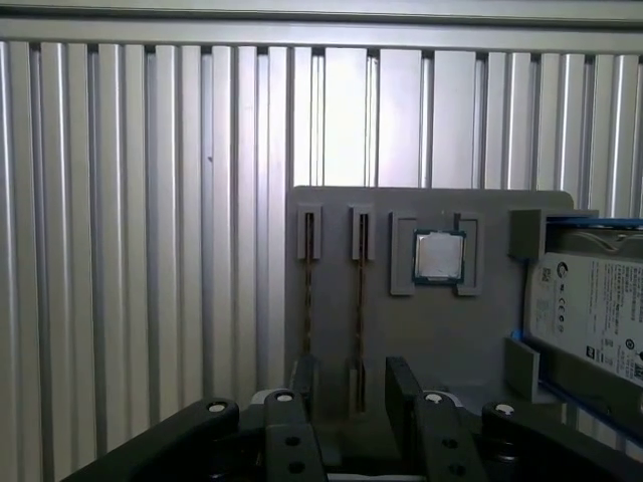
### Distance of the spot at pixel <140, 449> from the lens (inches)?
3.4 in.

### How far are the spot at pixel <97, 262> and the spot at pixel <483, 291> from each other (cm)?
27.9 cm.

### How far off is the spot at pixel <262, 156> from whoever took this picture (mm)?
282 mm.

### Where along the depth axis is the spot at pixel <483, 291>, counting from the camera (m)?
0.284 m.

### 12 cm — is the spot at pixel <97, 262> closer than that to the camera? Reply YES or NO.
NO.

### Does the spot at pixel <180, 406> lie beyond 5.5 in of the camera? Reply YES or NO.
YES.

